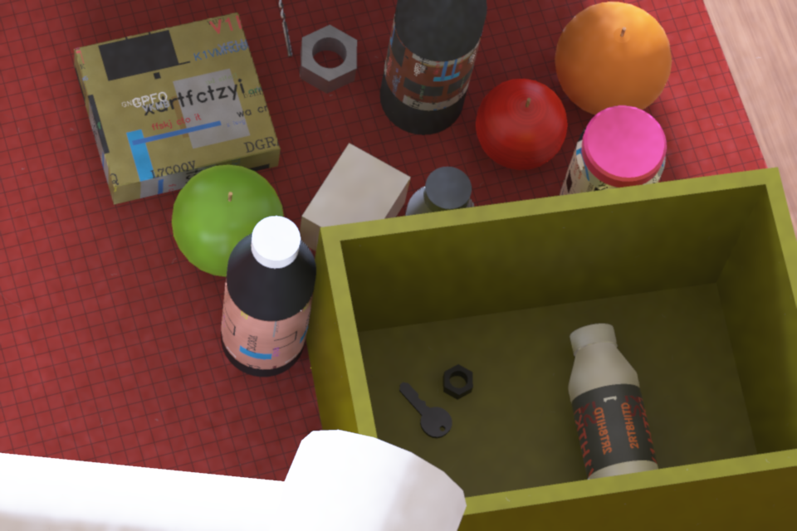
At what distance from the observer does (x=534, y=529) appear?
1.832m

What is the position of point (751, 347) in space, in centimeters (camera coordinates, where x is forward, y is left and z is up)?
(196.4, -23.7, -5.5)

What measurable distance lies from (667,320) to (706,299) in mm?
33

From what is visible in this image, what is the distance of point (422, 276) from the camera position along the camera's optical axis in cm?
192.0

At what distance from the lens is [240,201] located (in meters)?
1.951

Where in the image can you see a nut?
[335, 45]

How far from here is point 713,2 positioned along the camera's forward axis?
3.168 m

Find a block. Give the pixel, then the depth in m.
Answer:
(354, 194), 1.989 m

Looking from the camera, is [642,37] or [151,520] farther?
[642,37]

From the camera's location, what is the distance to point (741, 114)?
2088 mm

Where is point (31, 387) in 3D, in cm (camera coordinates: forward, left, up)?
(196.0, 24.6, -8.2)

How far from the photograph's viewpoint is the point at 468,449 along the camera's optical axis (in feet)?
6.458

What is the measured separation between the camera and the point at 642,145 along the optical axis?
76.77 inches

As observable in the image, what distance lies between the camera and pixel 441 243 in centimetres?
187.2

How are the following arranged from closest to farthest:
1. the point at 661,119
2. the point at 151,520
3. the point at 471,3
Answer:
1. the point at 151,520
2. the point at 471,3
3. the point at 661,119

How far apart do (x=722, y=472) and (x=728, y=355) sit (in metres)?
0.224

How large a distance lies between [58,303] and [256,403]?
152 millimetres

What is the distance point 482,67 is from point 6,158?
13.53 inches

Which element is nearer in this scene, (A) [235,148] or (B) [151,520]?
(B) [151,520]
